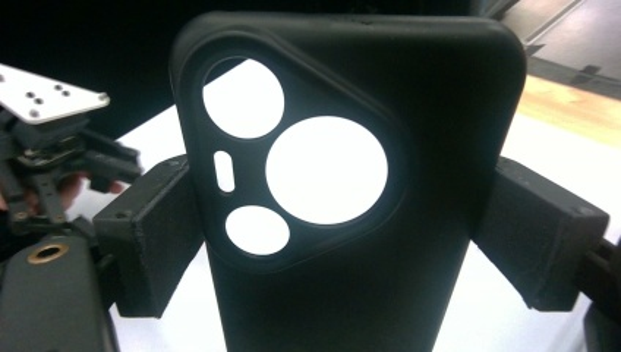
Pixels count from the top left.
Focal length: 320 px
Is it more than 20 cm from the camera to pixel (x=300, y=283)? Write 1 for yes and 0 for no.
0
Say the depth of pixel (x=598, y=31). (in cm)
145.6 cm
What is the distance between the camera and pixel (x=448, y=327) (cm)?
24.1 cm
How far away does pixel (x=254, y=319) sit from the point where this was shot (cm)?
9.8 cm
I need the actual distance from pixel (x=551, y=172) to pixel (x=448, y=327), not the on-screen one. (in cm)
18.7 cm
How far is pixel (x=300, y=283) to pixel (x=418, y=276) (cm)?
3.4 cm
